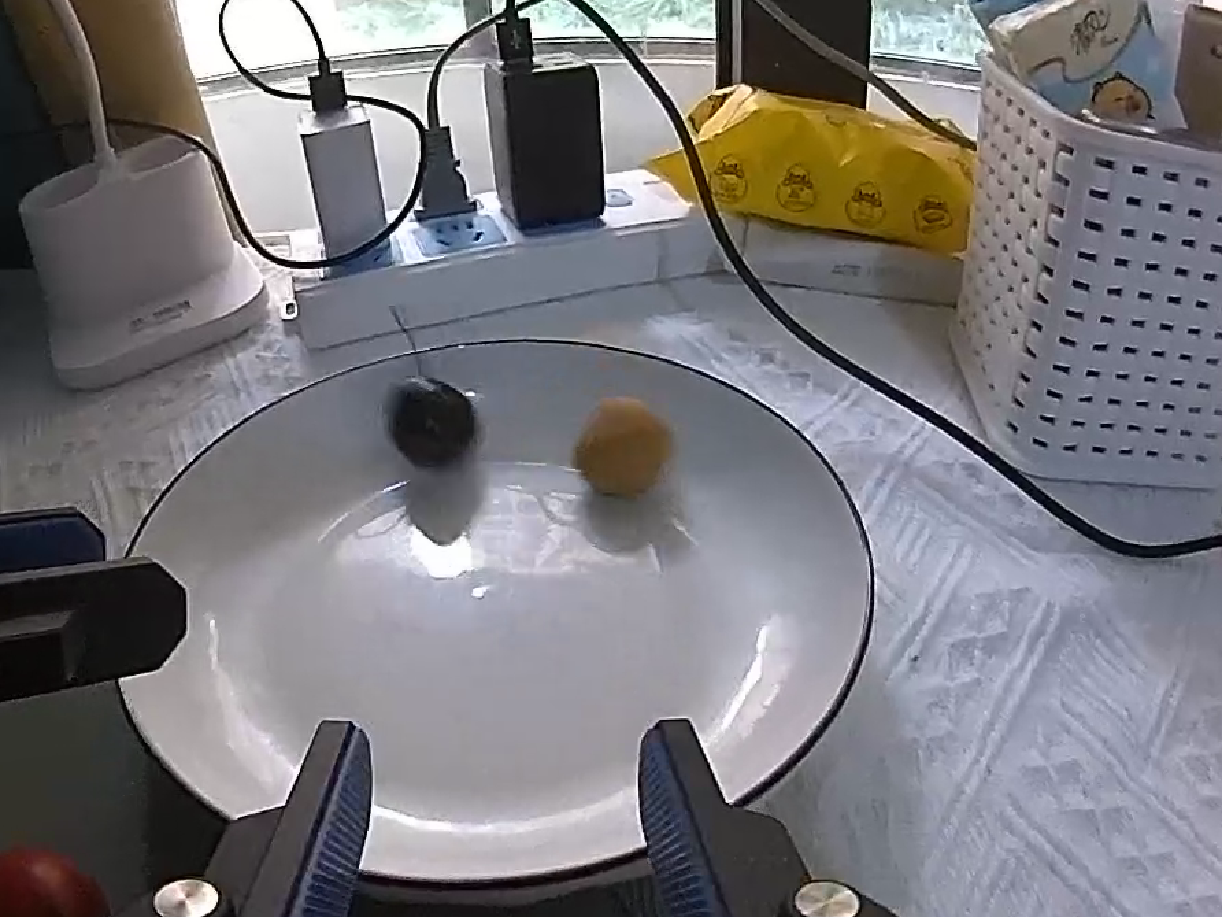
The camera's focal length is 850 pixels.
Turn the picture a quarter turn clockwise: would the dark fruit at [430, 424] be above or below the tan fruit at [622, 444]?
Above
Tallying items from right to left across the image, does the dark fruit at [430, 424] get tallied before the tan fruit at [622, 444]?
No
